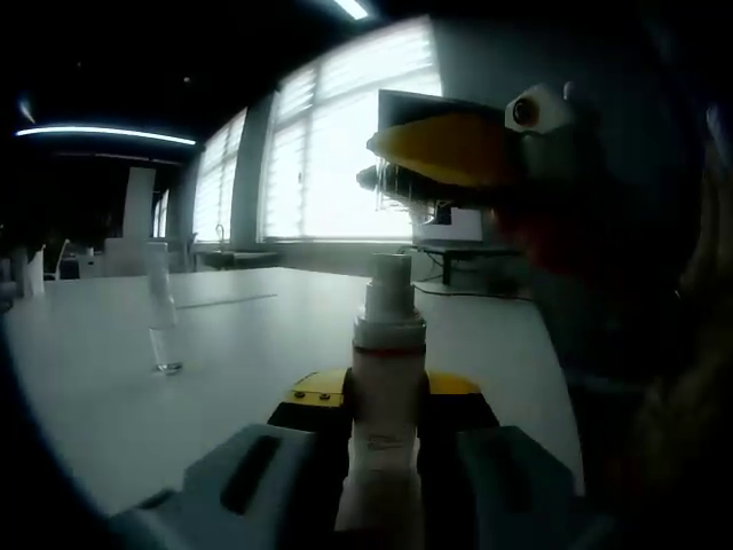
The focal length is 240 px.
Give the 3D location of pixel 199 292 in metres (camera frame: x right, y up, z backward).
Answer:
(-0.436, -0.067, -0.504)

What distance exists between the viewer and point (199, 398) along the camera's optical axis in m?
0.139

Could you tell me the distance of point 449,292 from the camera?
0.643 metres

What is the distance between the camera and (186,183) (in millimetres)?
3710

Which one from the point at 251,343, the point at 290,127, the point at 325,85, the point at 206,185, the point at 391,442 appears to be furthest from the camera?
the point at 206,185

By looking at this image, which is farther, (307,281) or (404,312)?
(307,281)

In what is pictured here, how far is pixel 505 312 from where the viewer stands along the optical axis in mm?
433

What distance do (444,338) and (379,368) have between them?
246 mm

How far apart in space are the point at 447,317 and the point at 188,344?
0.407 metres

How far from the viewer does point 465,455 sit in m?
0.047

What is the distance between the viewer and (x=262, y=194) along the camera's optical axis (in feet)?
7.036

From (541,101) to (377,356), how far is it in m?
0.194

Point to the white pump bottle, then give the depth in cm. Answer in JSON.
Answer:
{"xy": [385, 458], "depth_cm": 8.9}

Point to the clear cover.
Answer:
[403,183]

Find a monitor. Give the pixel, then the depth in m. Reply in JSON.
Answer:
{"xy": [452, 229], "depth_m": 0.974}

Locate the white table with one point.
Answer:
(103, 390)

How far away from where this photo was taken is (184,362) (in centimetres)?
18.5

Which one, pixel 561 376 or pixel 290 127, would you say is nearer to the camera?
pixel 561 376

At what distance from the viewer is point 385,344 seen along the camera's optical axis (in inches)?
3.58

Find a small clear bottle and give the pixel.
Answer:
[164,332]

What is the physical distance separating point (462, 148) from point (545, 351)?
279 mm

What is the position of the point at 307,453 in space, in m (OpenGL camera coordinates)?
(-0.017, -0.051, -0.050)
